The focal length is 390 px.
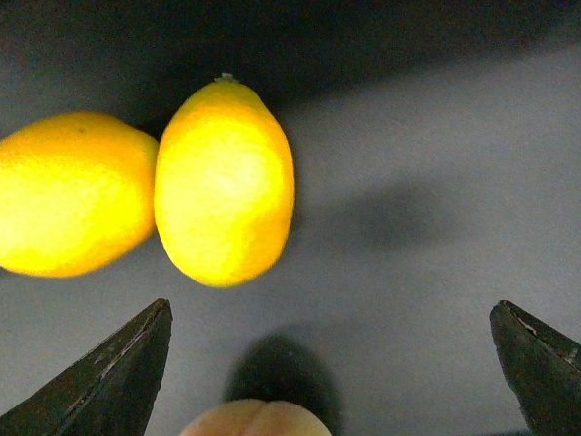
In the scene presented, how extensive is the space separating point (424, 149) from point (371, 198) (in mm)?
32

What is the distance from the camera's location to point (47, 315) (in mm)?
221

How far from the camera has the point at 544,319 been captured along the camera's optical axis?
0.172 metres

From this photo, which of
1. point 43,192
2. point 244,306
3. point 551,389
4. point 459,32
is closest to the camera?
point 551,389

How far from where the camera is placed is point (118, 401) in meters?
0.075

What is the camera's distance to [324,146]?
7.20 inches

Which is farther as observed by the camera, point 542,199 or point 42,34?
point 42,34

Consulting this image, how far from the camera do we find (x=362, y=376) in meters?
0.190

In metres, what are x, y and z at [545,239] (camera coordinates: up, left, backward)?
(-0.009, -0.112, -0.168)

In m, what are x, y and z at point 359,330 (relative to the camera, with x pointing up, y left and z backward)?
(-0.054, -0.034, -0.188)

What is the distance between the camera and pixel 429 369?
18.3 cm

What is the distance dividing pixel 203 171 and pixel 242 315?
91 millimetres

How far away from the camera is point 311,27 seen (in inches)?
7.00

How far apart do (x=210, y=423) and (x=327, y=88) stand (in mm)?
157

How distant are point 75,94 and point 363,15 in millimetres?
148

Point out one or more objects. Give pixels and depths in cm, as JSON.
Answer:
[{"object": "peach-coloured fruit", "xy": [252, 430], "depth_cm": 16.0}]

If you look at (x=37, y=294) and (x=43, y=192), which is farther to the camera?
(x=37, y=294)

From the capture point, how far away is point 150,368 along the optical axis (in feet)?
0.285
